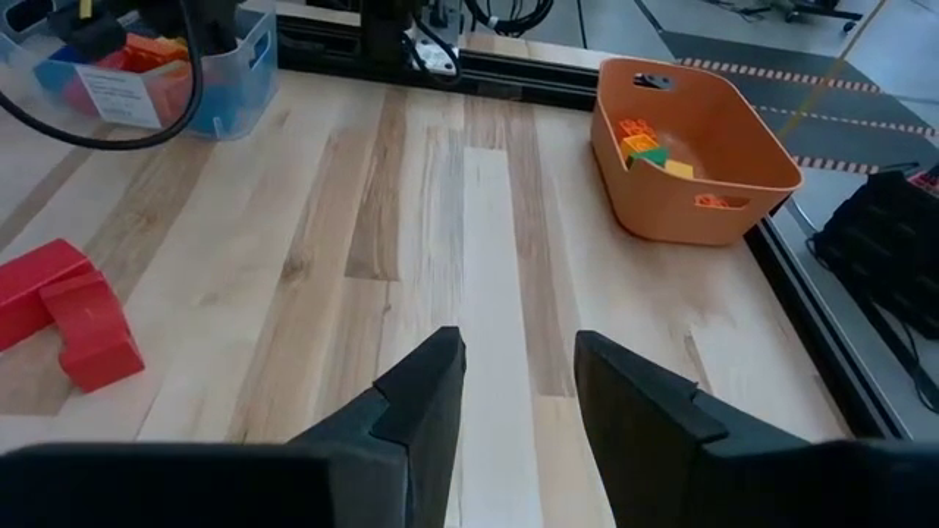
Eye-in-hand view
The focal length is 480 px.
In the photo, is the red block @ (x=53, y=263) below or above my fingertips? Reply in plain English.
The red block @ (x=53, y=263) appears above the fingertips in the photo.
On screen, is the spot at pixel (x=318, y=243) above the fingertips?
Yes.
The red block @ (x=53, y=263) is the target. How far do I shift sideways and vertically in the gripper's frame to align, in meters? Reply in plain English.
Go 0.260 meters left and 0.040 meters down.
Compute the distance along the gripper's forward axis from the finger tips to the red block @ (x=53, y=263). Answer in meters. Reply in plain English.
0.165 meters forward.
